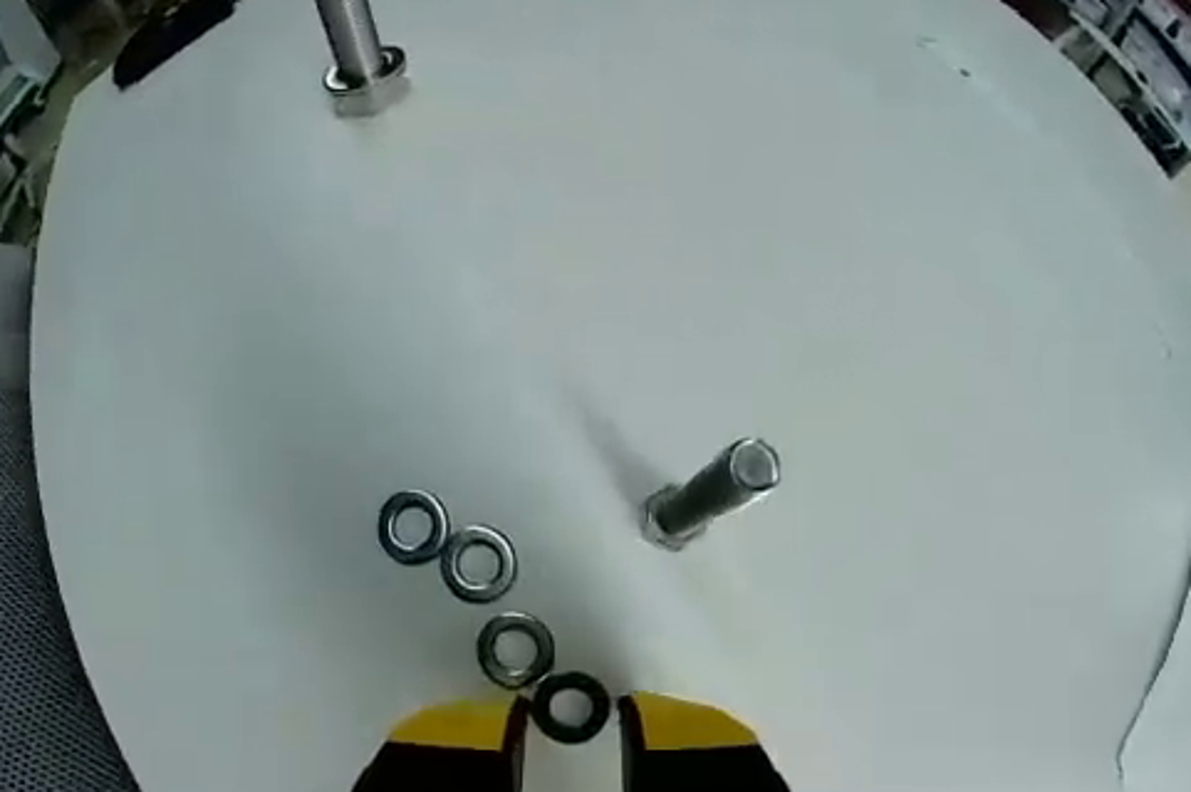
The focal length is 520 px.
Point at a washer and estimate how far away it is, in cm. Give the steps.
Pixel: (412, 498)
Opposite edges: (413, 491), (413, 565)
Apparent size = 565 − 491 = 74 px
True size ≈ 1.9 cm
Distance from the camera = focal length × true size / apparent size = 520 × 1.9 / 74 = 13.4 cm
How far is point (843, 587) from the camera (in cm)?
12.6
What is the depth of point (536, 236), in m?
0.152
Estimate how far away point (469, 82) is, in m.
0.175
